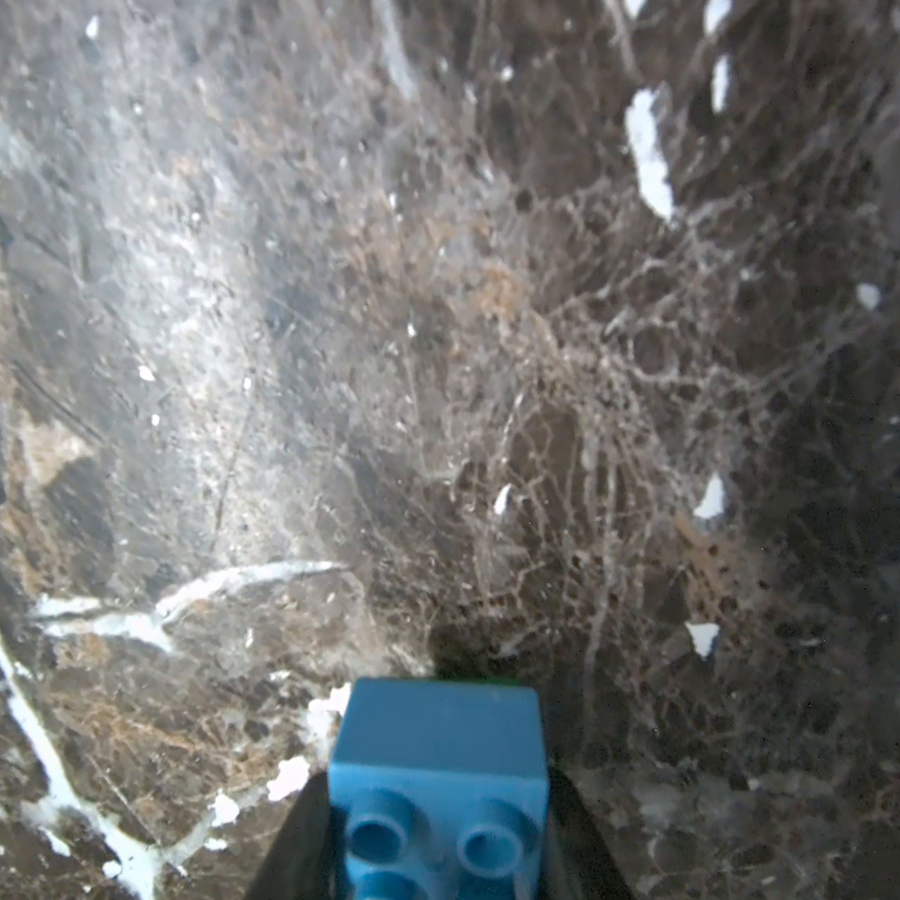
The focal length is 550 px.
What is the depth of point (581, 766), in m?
0.128
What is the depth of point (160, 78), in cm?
9.3
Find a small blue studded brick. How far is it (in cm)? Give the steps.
Pixel: (438, 776)
Edge pixels: (333, 811), (544, 822)
Apparent span = √((544 − 333)² + (822 − 811)²) = 211 px
True span ≈ 3.1 cm
Depth = focal length × true span / apparent span = 550 × 3.1 / 211 = 8.1 cm
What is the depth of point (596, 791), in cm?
12.9
